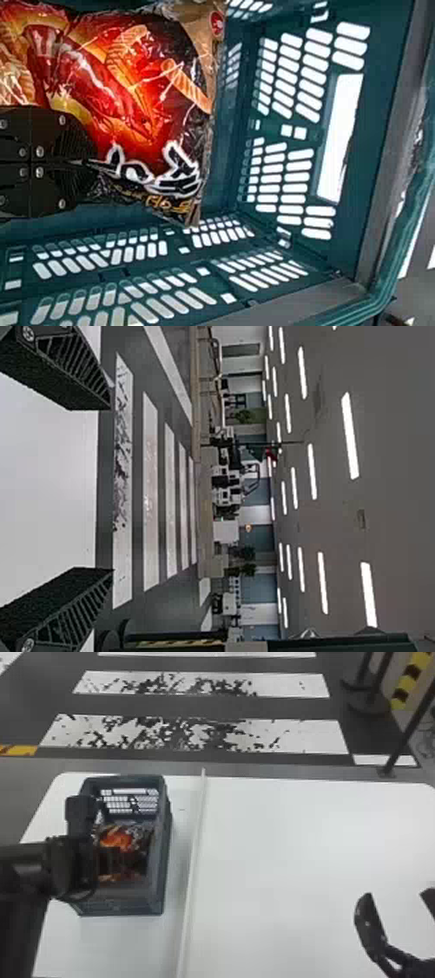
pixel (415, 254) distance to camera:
239cm
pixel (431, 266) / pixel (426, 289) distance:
22cm
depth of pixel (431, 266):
259cm
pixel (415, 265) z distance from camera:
243cm
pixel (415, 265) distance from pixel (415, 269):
4cm
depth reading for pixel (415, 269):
244cm
